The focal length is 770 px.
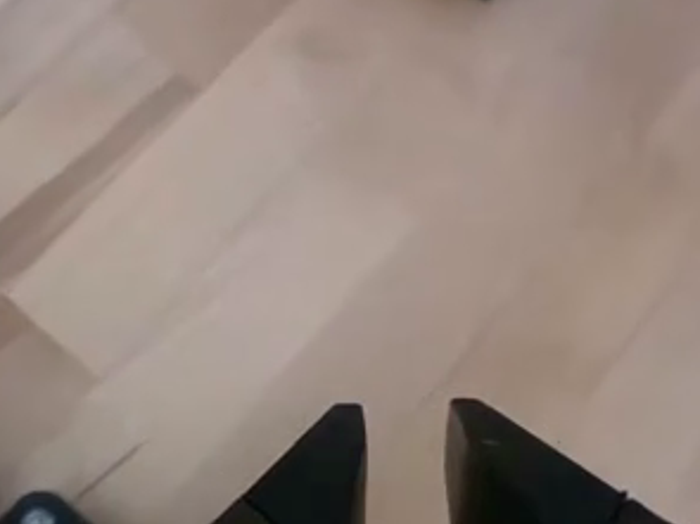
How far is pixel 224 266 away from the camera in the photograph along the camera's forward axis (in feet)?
0.940

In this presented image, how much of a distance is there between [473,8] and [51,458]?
0.791 feet

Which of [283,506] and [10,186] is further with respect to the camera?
[10,186]

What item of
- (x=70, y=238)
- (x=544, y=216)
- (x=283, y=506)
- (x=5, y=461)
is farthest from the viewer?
(x=544, y=216)

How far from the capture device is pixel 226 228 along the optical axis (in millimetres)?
290

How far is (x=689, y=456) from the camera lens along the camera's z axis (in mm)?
297

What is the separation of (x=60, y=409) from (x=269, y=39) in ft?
0.534

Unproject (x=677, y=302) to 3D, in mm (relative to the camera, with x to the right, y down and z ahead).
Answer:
(130, 16, 310)

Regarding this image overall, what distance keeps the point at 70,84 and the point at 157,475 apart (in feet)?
0.496

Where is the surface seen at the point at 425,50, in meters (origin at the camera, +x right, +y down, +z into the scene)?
(0.030, -0.085, 0.317)

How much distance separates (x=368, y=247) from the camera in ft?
0.972

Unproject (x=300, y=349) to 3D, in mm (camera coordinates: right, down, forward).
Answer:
(-19, 33, 284)

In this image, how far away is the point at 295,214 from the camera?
295 millimetres

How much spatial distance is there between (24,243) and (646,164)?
24.6 cm

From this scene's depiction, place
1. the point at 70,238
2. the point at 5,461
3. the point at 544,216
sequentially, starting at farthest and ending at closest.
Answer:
1. the point at 544,216
2. the point at 70,238
3. the point at 5,461

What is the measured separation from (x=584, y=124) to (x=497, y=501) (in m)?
0.266

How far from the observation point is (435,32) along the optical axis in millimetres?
319

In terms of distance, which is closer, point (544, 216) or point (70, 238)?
point (70, 238)

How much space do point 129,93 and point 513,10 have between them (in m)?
0.160

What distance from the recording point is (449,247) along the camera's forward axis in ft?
0.987

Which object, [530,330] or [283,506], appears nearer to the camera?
[283,506]

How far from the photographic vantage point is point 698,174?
323 mm

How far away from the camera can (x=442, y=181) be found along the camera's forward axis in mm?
306
